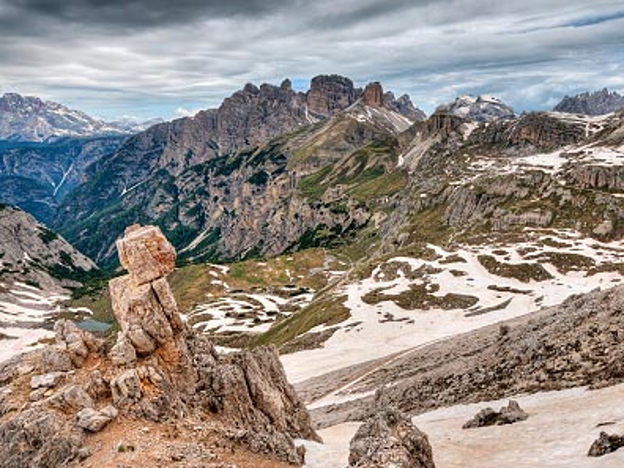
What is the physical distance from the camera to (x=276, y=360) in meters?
47.1

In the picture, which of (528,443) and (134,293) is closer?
(528,443)

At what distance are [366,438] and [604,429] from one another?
14.8 m

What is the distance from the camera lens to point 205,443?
99.6ft

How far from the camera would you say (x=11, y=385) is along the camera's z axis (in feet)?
130

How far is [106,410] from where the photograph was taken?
3335cm

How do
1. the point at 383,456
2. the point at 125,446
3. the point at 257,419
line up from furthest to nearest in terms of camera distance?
1. the point at 257,419
2. the point at 125,446
3. the point at 383,456

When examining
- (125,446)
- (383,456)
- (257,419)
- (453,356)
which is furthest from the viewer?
(453,356)

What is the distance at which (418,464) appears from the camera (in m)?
24.4

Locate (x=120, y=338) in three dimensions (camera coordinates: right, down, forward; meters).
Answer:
(-14.03, 7.80, 39.14)

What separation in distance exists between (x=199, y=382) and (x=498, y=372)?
3120 centimetres

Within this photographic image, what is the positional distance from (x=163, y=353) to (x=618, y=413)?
105 feet

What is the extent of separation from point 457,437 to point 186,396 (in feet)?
65.6

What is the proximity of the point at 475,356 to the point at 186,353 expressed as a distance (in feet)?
121

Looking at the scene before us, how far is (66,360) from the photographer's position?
128ft

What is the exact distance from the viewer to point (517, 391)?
143ft

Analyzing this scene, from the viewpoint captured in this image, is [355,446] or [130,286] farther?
[130,286]

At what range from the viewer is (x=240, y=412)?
37564 mm

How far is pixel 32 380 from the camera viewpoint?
3808 centimetres

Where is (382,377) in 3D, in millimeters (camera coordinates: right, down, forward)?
(11275, 22114, 75093)

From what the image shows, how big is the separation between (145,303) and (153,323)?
5.49 feet

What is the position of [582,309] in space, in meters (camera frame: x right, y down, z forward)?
(31.07, 8.75, 52.53)

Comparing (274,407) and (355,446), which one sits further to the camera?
(274,407)
